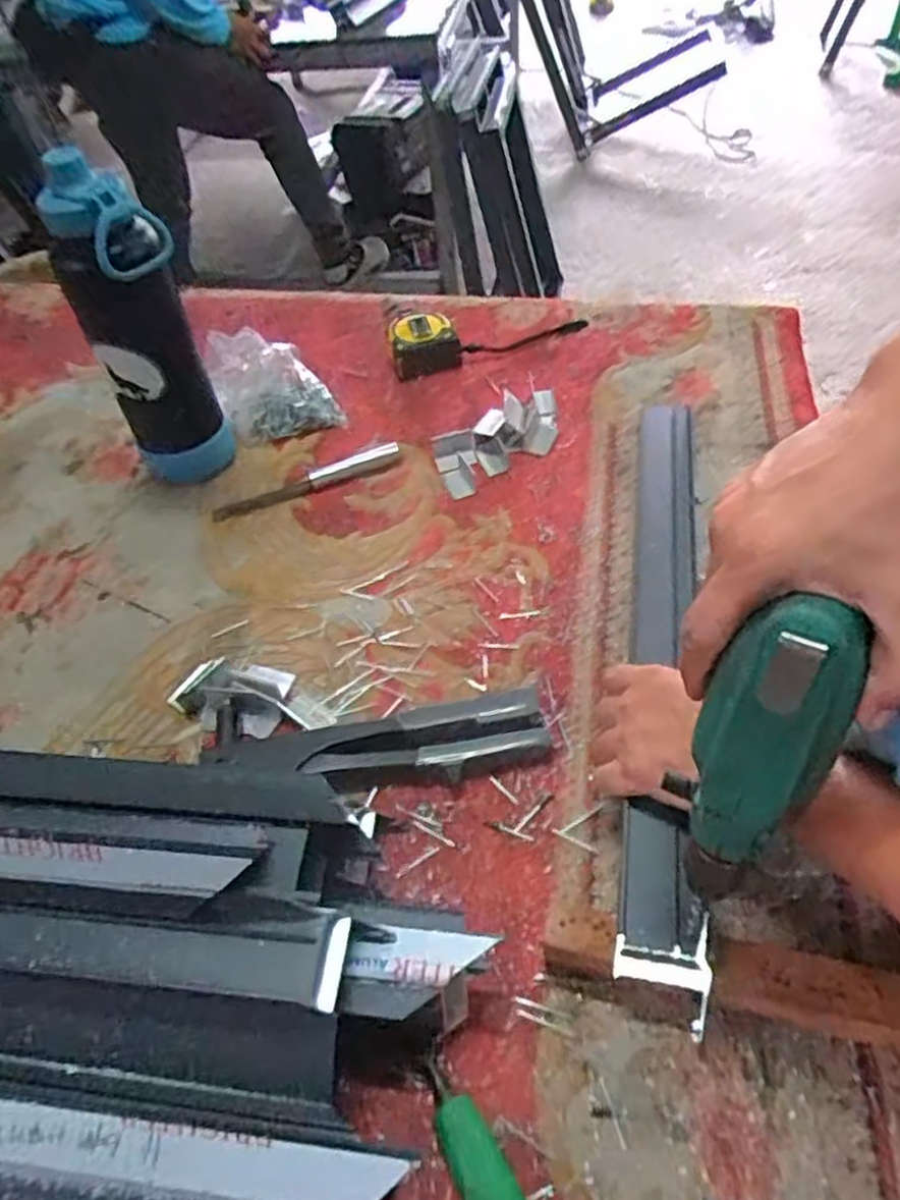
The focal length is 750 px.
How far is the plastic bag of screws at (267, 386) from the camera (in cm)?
80.8
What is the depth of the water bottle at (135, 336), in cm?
67.8
